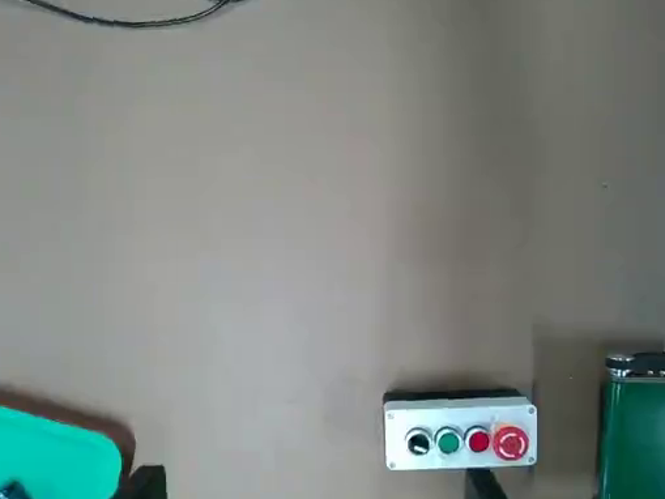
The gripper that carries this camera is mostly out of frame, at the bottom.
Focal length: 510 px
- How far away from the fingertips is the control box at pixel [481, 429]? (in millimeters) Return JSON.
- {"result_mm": 440}
